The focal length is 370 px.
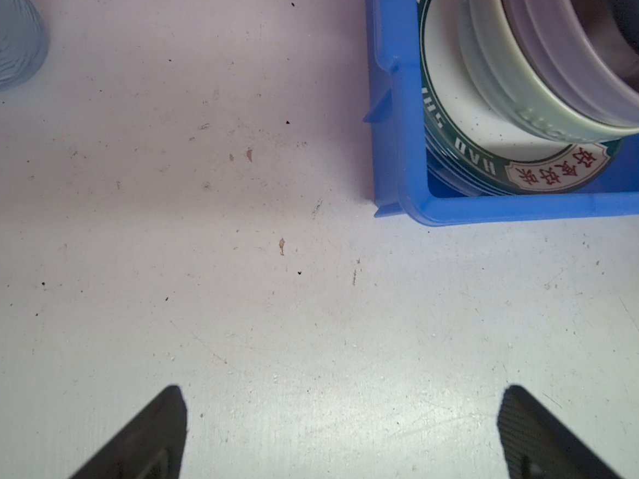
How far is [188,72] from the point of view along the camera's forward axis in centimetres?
25.1

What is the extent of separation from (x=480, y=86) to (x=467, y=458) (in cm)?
24.8

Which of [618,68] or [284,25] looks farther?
[284,25]

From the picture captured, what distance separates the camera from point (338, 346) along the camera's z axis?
266 millimetres

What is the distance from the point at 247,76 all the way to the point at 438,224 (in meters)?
0.170

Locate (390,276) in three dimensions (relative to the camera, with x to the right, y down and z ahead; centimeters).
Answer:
(5.3, 2.4, 27.3)

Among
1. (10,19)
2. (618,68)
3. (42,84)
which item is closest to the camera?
(618,68)

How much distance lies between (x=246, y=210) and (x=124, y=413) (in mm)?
137

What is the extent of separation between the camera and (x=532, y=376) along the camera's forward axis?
0.291 metres

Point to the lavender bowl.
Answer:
(549, 23)

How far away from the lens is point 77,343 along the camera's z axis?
241 mm

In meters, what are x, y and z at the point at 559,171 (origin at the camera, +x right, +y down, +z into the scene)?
(0.170, -0.045, 0.245)

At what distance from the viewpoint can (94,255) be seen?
0.793 ft

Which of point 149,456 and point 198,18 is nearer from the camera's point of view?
point 149,456

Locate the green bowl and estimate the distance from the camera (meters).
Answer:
(492,50), 0.185 meters

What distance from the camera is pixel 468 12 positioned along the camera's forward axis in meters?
0.196

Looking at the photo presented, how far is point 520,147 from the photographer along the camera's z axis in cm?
25.0

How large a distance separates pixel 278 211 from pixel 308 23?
13.5cm

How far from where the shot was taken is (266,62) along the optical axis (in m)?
0.259
